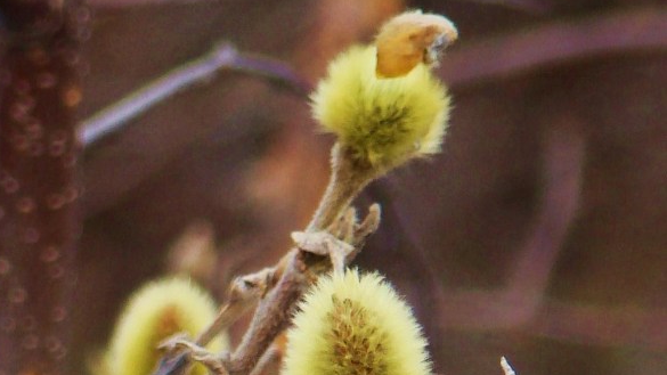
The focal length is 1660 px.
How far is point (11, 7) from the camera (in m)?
0.243
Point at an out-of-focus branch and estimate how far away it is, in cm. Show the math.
Location: (190, 81)
Endpoints: (81, 127), (289, 65)
Apparent size = √((289 − 81)² + (127 − 65)²) = 217 px
Actual size ≈ 3.3 cm
Depth = focal length × actual size / apparent size = 1660 × 3.3 / 217 = 25.2 cm
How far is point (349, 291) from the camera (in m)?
0.171
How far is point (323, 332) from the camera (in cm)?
17.1
